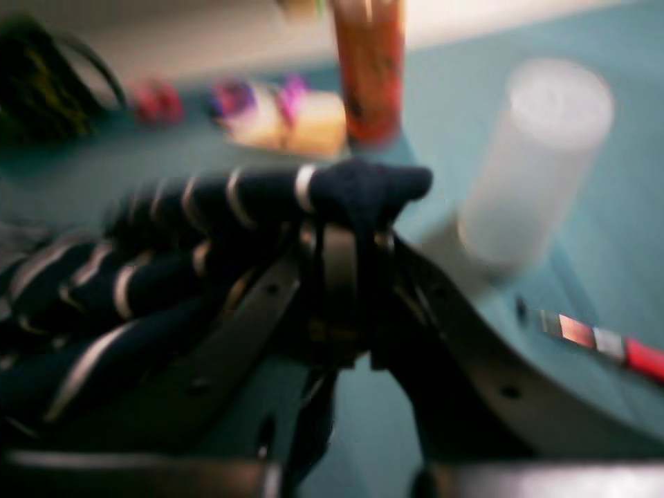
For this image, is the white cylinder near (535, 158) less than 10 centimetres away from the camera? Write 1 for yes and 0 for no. 0
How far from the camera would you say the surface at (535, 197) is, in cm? 26.6 centimetres
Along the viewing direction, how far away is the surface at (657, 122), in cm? 38.9 centimetres
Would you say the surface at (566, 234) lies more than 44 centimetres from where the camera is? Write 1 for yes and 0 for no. 0
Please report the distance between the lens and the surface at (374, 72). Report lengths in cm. 34.5 centimetres
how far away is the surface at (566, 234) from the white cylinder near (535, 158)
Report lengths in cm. 13.1 centimetres
